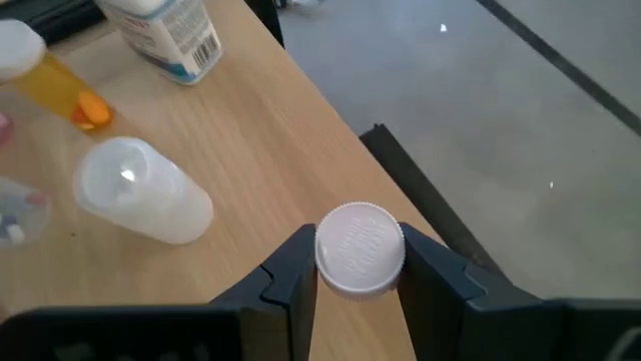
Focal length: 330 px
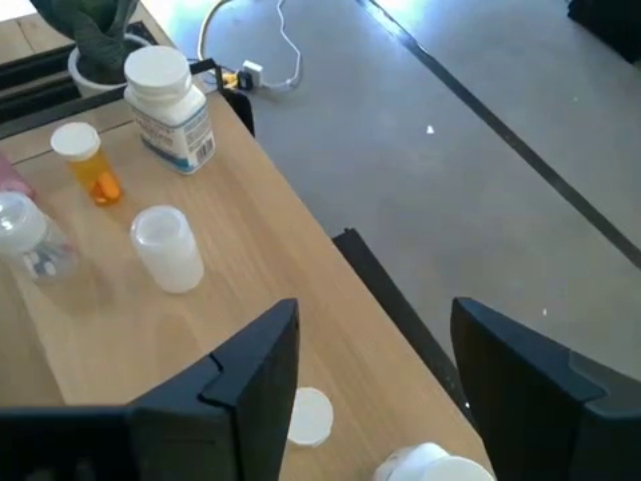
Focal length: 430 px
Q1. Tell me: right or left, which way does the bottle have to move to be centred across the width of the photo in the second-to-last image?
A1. Right.

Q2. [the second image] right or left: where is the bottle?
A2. Left.

